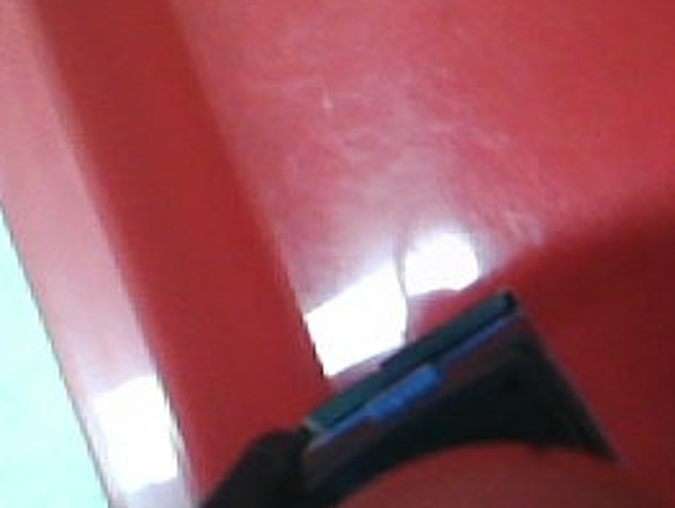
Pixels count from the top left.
the spot at pixel (311, 52) camera depth: 191 millimeters
measured depth of the spot at pixel (252, 255): 190 millimeters
the spot at pixel (319, 283) depth: 192 millimeters
Distance (the spot at pixel (396, 275), the spot at pixel (311, 52)): 36 millimeters
camera-to-spot at pixel (98, 227) distance: 169 millimeters
the spot at pixel (183, 306) observed depth: 174 millimeters
depth of the spot at pixel (116, 150): 174 millimeters
